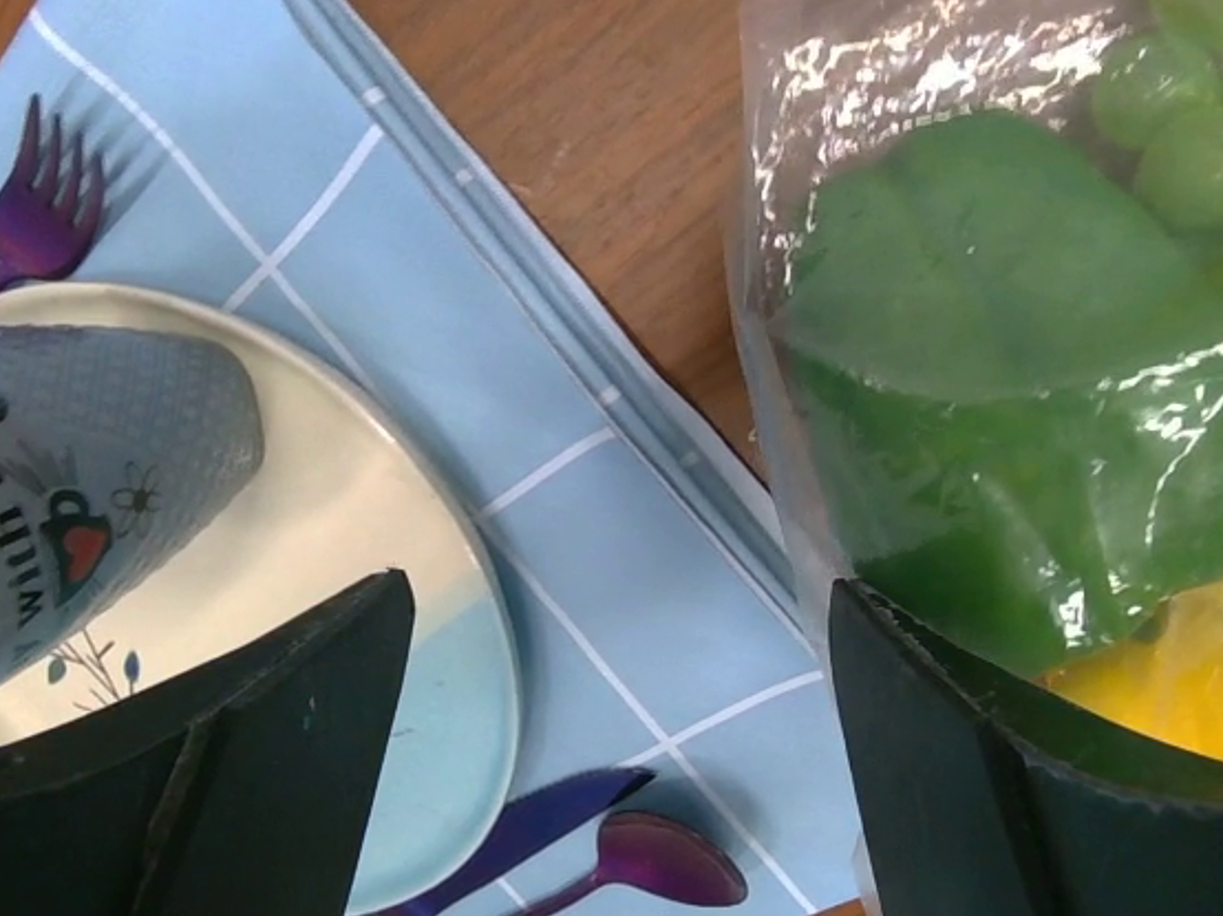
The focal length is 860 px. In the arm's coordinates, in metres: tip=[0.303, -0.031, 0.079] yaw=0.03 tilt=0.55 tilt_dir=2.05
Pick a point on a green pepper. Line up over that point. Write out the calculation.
Green pepper: pixel (1040, 407)
Spot straight below the gripper: (691, 474)
Offset right in the image ≈ 0.064 m
Offset up in the image ≈ 0.037 m
Image right, in the arm's axes = (cos(yaw), sin(yaw)) = (cos(0.03), sin(0.03)) = (1.000, 0.030)
Image up, in the arm's axes = (-sin(yaw), cos(yaw)) = (-0.030, 1.000)
Move = offset right · image right + offset up · image up = 0.064 · (1.000, 0.030) + 0.037 · (-0.030, 1.000) = (0.063, 0.039) m
New position = tip + move = (0.303, -0.031) + (0.063, 0.039) = (0.366, 0.008) m
Distance to move = √(0.063² + 0.039²) = 0.074 m
Lined up before moving (within 0.02 m)? 0.074 ≥ 0.02, so no
